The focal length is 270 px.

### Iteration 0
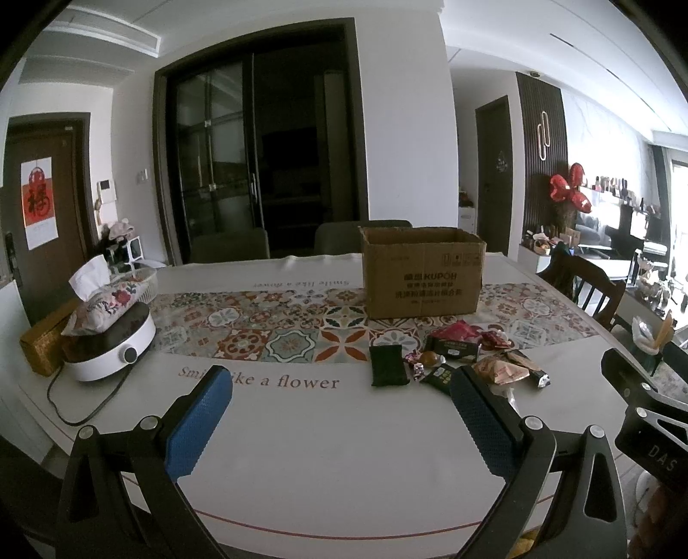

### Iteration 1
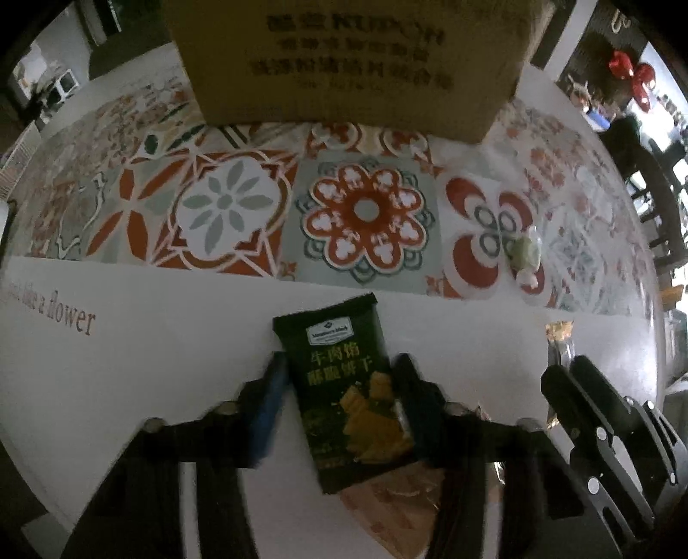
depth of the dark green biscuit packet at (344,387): 11.5cm.
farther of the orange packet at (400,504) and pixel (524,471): The orange packet at (400,504).
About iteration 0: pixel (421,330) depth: 46.7cm.
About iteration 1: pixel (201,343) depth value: 12.6cm.
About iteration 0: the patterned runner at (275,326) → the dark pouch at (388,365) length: 24.7cm.
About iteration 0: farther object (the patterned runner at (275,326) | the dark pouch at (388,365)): The patterned runner.
